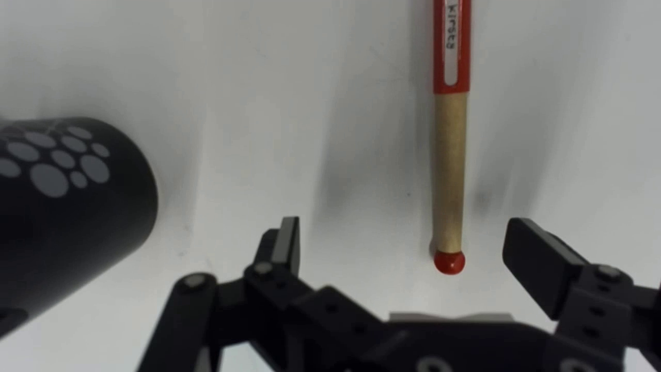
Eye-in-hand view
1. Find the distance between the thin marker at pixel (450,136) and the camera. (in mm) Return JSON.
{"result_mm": 171}
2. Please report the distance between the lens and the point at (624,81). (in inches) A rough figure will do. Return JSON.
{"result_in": 7}
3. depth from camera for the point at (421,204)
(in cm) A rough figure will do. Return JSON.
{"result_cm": 19}
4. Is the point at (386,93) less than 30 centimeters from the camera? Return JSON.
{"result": true}
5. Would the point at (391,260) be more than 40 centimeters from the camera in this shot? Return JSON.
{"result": false}
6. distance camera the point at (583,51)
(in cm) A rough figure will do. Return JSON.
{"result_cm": 17}
